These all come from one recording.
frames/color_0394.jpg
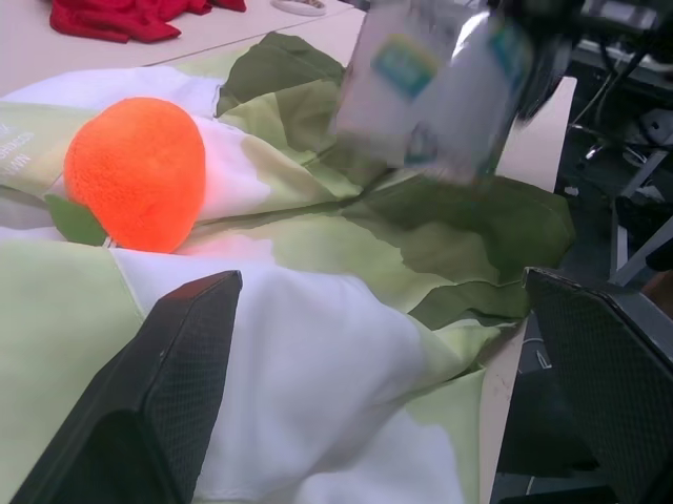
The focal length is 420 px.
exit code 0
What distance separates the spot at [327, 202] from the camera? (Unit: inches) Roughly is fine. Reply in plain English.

The distance from the camera to the spot at [327, 202] is 11 inches.

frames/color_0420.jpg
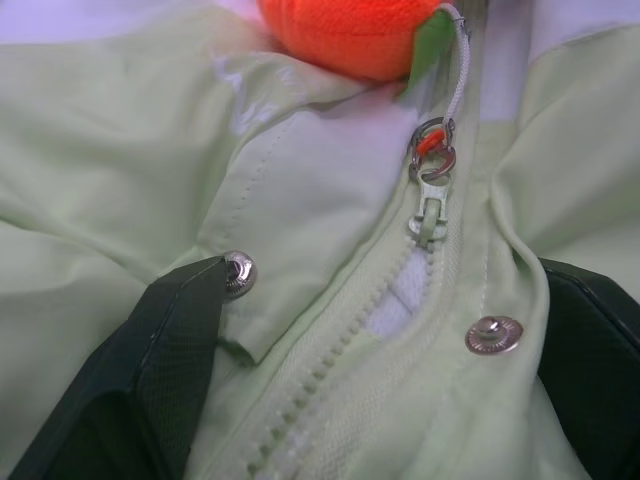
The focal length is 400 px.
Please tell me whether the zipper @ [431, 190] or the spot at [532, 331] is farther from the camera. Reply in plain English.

Between the zipper @ [431, 190] and the spot at [532, 331], the greater distance from the camera belongs to the zipper @ [431, 190].

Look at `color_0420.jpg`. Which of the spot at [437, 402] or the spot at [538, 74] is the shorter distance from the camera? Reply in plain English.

The spot at [437, 402] and the spot at [538, 74] differ in depth, and the closer of them is the spot at [437, 402].

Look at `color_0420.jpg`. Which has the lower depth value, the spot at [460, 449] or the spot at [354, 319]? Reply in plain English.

Of the spot at [460, 449] and the spot at [354, 319], nearest the camera position is the spot at [460, 449].

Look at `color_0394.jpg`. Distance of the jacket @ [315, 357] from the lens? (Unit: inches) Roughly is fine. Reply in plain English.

Relative to the camera, the jacket @ [315, 357] sits at a depth of 5 inches.

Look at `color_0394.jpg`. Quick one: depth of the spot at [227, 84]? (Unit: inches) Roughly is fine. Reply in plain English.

The spot at [227, 84] has a depth from the camera of 13 inches.

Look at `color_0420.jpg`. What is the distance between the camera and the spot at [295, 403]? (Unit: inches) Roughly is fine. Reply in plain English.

Judging by eye, the spot at [295, 403] is 3 inches from the camera.

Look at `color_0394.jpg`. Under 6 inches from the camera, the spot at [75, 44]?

No.

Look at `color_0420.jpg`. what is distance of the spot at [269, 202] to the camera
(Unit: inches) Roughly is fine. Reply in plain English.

The depth of the spot at [269, 202] is 4 inches.

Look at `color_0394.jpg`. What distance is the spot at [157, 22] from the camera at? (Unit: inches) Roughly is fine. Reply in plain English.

The camera is separated from the spot at [157, 22] by 16 inches.

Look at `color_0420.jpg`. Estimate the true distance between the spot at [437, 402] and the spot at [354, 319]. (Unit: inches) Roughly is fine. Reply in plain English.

The spot at [437, 402] and the spot at [354, 319] sit about 1 inch from each other.

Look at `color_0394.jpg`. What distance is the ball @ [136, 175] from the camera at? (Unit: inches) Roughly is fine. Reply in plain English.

From where the picture was taken, the ball @ [136, 175] is about 7 inches away.

